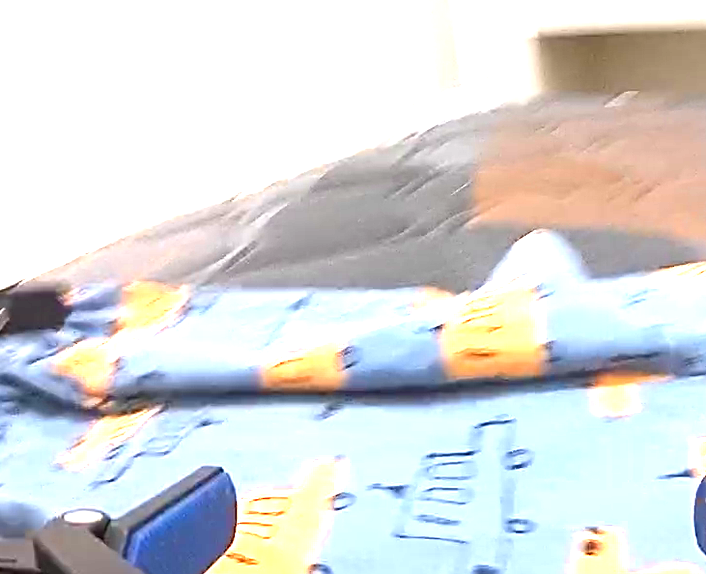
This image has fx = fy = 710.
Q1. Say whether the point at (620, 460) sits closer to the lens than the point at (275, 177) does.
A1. Yes.

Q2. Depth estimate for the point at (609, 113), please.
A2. Approximately 119 centimetres.

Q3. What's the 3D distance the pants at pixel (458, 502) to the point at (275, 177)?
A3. Approximately 178 centimetres.

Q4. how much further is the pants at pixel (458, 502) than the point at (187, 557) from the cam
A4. Approximately 15 centimetres.

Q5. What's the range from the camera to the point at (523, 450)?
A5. Approximately 28 centimetres.

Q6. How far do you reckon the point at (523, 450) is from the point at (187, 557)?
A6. Approximately 19 centimetres.

